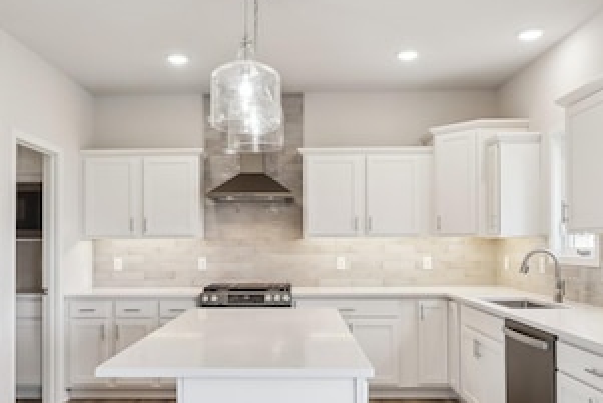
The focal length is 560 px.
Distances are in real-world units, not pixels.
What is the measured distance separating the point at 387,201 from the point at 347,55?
1.35 meters

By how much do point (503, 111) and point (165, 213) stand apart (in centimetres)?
317

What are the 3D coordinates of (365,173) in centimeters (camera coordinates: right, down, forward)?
(54, -23, 507)

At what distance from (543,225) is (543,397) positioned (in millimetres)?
1809

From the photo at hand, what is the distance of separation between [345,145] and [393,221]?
896mm

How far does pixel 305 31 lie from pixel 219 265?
2.34 meters

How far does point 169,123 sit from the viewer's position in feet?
17.7

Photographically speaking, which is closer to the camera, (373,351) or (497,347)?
(497,347)

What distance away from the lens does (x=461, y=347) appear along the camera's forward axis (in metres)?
4.39

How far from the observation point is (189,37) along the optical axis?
154 inches

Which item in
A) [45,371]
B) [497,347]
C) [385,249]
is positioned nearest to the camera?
[497,347]

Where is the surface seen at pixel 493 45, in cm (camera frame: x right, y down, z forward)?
(136, -111, 428)

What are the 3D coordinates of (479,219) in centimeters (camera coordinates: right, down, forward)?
(141, 16, 467)

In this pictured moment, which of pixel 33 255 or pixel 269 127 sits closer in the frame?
pixel 269 127

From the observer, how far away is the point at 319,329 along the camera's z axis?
264cm

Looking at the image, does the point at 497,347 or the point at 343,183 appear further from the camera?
the point at 343,183

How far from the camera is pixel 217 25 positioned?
3710 mm

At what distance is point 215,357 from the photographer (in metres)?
1.95

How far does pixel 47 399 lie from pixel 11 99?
7.86 feet

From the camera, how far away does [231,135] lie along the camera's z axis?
270cm

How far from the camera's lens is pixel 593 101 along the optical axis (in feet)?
10.2

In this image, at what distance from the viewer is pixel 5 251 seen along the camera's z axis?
353 centimetres

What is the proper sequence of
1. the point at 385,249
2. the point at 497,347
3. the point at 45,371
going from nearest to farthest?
the point at 497,347
the point at 45,371
the point at 385,249
